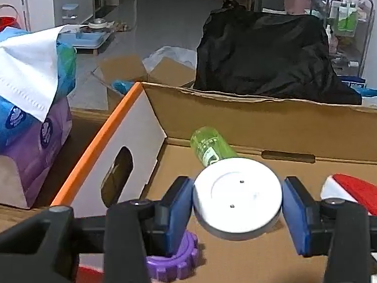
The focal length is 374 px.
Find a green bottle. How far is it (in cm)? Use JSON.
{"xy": [214, 146], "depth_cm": 34.4}
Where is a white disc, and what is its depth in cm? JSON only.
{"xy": [238, 197], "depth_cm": 14.1}
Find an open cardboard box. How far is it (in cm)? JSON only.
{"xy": [290, 121], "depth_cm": 37.3}
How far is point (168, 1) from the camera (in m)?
4.023
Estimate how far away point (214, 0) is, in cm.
422.0
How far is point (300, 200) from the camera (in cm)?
12.0
